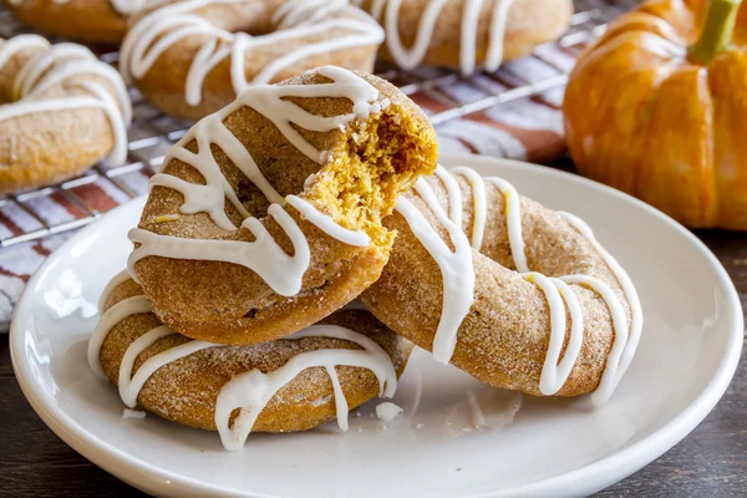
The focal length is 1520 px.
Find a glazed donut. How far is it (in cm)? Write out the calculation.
Location: (243, 372)
Opposite edges: (89, 357), (395, 380)
Apparent size = sqrt((395 - 89)**2 + (380 - 357)**2) = 307 px
Actual size ~ 8.0 cm
Distance = focal length * actual size / apparent size = 1520 * 8.0 / 307 = 39.6 cm
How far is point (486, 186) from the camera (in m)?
0.45
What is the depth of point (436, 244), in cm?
39.2
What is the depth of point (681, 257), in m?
0.46
